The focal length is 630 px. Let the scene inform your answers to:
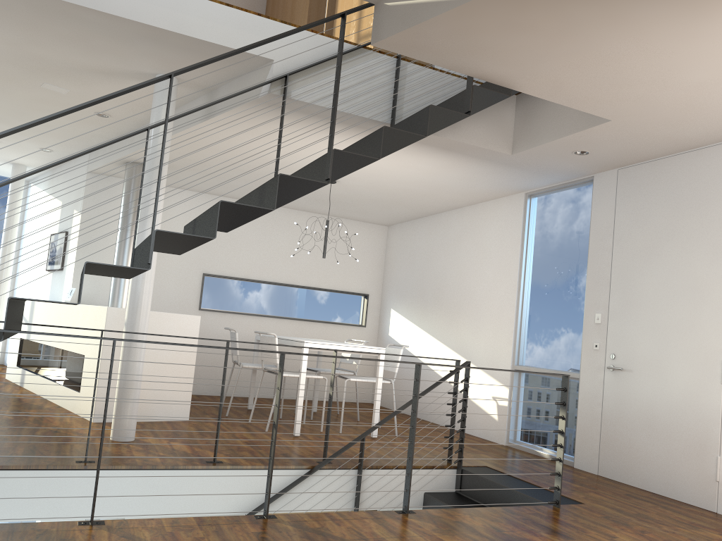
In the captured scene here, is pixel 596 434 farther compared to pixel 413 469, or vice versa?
pixel 596 434

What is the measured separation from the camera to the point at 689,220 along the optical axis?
3947 millimetres

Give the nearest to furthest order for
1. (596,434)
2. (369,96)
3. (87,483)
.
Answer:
(87,483)
(369,96)
(596,434)

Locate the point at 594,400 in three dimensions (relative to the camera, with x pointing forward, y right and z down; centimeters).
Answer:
(448, 168, 82)

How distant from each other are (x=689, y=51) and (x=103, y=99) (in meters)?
2.51

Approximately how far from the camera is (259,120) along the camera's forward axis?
4.26m

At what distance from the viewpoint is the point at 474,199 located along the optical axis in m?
5.92

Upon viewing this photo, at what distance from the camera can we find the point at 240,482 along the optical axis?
3.59 metres

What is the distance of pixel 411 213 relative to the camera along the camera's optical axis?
686cm

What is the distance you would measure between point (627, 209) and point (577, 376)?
127 cm

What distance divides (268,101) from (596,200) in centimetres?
256

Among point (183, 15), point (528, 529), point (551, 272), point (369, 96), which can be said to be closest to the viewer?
point (528, 529)

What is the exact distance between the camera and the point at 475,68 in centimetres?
314

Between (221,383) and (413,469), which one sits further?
(221,383)

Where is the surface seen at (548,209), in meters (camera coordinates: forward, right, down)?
(5.27, 1.58, -0.65)

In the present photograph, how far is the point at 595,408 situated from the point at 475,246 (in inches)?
82.8

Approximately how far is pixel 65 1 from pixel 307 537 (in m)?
2.94

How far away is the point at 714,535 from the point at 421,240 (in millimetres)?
4428

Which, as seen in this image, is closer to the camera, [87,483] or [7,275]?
[87,483]

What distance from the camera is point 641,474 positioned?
4045 millimetres

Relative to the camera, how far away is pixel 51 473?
3.19 meters

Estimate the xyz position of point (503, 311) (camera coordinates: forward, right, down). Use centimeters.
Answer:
(554, 126, 22)

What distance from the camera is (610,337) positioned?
4414 millimetres
